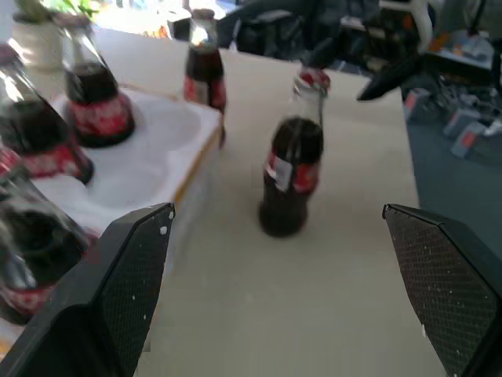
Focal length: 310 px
the bottle at (293, 160) est. width ... 4.6cm
the bottle at (293, 160) z-depth ... 27.5cm
